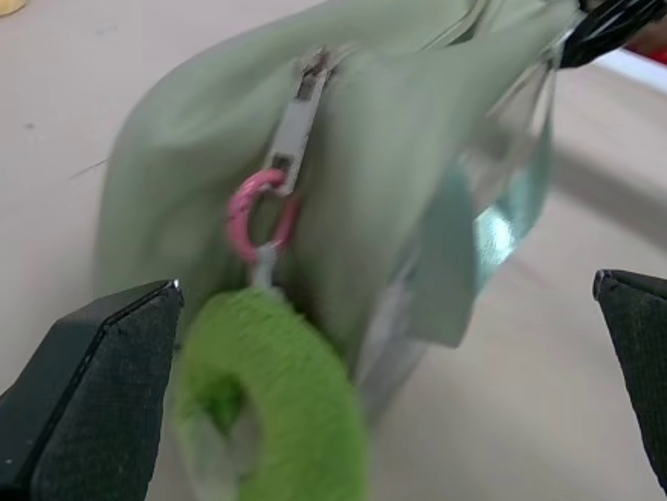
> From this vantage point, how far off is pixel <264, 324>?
The camera is 13.0cm from pixel <264, 324>.
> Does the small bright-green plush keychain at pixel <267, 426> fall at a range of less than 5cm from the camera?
Nope.
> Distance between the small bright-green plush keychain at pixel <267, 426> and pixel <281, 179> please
roughly 5.4cm
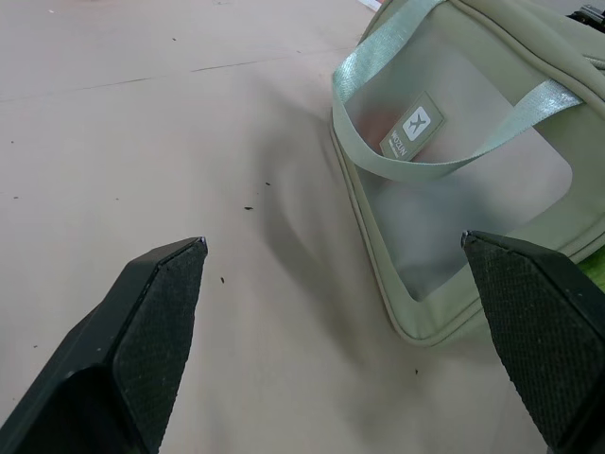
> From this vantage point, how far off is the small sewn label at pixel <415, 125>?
The camera is 24.6cm from the small sewn label at pixel <415, 125>.
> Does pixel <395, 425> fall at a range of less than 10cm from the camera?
Nope.
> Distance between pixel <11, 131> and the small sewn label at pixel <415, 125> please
roughly 25.0cm
